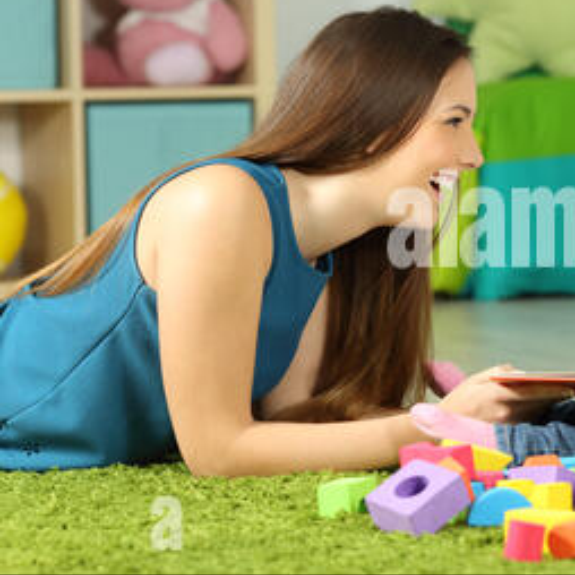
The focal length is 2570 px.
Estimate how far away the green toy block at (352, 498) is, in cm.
226.9
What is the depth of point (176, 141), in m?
4.231
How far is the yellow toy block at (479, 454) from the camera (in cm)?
242.4
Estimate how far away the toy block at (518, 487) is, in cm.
228.4
